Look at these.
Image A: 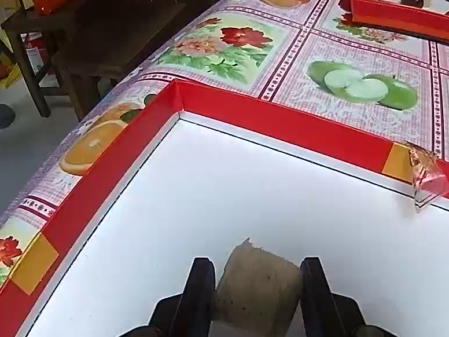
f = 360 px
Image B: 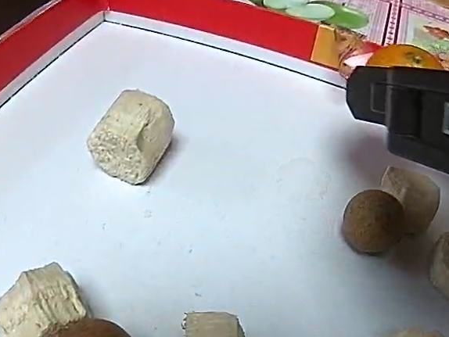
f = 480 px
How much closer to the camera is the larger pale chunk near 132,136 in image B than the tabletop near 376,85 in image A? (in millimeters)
98 mm

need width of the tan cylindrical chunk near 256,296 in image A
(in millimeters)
approximately 25 mm

